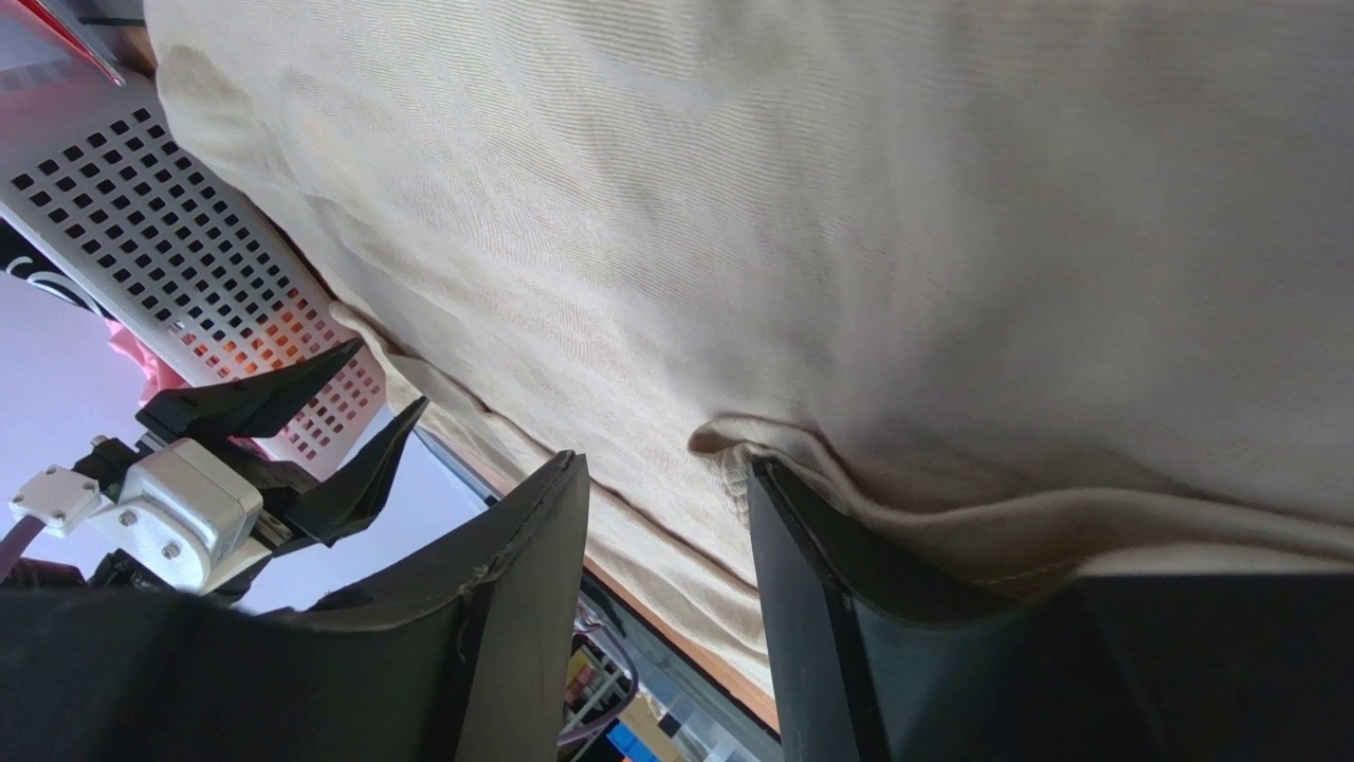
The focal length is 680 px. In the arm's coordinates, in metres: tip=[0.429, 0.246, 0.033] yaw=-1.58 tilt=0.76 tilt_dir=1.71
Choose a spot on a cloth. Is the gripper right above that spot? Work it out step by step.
Cloth: at (914, 245)
Spot straight below the gripper: (704, 419)
Offset right in the image ≈ 0.029 m
Offset up in the image ≈ 0.074 m
Image right, in the arm's axes = (cos(yaw), sin(yaw)) = (cos(-1.58), sin(-1.58)) = (-0.009, -1.000)
Image up, in the arm's axes = (-sin(yaw), cos(yaw)) = (1.000, -0.009)
Move = offset right × image right + offset up × image up = 0.029 × (-0.009, -1.000) + 0.074 × (1.000, -0.009) = (0.074, -0.030) m
Target = tip + move = (0.429, 0.246) + (0.074, -0.030) = (0.503, 0.216) m
Distance to move = √(0.074² + (-0.030)²) = 0.080 m
Lined up (within 0.02 m)? 0.080 ≥ 0.02, so no
